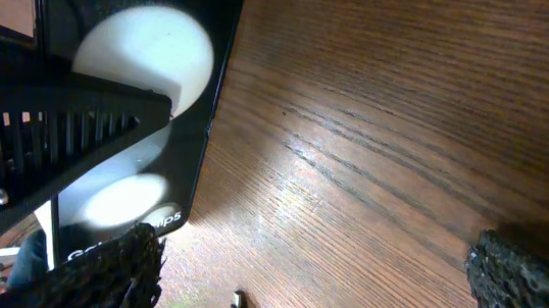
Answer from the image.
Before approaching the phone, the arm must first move 66 millimetres to the left and 61 millimetres up.
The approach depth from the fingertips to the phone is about 54 millimetres.
